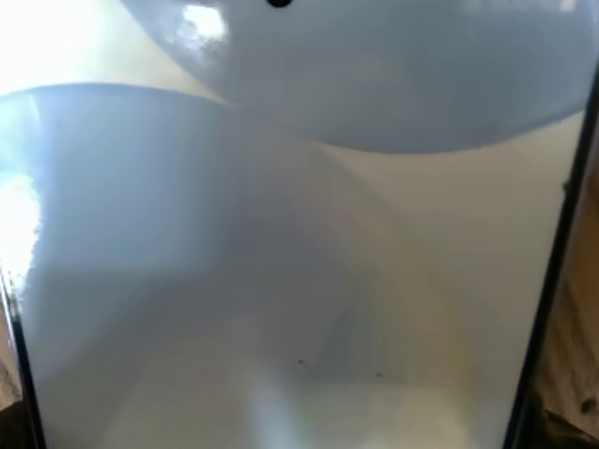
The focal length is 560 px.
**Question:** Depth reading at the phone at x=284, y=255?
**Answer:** 73 mm

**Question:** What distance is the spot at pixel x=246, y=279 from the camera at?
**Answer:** 74 mm

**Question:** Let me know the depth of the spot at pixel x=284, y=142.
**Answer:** 67 mm

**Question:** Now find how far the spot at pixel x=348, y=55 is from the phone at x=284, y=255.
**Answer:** 26 mm

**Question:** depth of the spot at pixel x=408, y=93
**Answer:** 65 mm

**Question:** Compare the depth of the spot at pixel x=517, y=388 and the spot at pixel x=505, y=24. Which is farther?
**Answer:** the spot at pixel x=517, y=388

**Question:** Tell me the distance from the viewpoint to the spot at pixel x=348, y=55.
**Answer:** 63 mm

